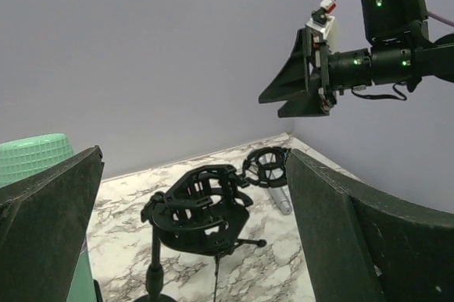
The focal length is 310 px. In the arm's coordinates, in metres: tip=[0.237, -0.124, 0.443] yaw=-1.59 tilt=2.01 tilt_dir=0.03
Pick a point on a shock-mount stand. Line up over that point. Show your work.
Shock-mount stand: at (192, 212)
Going straight down, the gripper lands: below the picture
Error right in the picture ≈ 0.005 m
Error up in the picture ≈ 0.098 m
Picture right, in the arm's axes = (cos(yaw), sin(yaw)) = (cos(-1.59), sin(-1.59)) = (-0.019, -1.000)
Picture up, in the arm's axes = (-sin(yaw), cos(yaw)) = (1.000, -0.019)
Move = error right · picture right + error up · picture up = 0.005 · (-0.019, -1.000) + 0.098 · (1.000, -0.019) = (0.098, -0.007) m
New position = tip + move = (0.237, -0.124) + (0.098, -0.007) = (0.335, -0.131) m
Distance to move = √(0.098² + (-0.007)²) = 0.098 m
Lined up already (within 0.02 m)? 0.098 ≥ 0.02, so no
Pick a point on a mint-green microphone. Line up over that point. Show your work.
Mint-green microphone: at (32, 155)
Going straight down, the gripper lands: below the picture
Error right in the picture ≈ -0.085 m
Error up in the picture ≈ 0.012 m
Picture right, in the arm's axes = (cos(yaw), sin(yaw)) = (cos(-1.59), sin(-1.59)) = (-0.019, -1.000)
Picture up, in the arm's axes = (-sin(yaw), cos(yaw)) = (1.000, -0.019)
Move = error right · picture right + error up · picture up = -0.085 · (-0.019, -1.000) + 0.012 · (1.000, -0.019) = (0.014, 0.085) m
New position = tip + move = (0.237, -0.124) + (0.014, 0.085) = (0.251, -0.039) m
Distance to move = √(0.014² + 0.085²) = 0.086 m
Lined up already (within 0.02 m)? 0.086 ≥ 0.02, so no
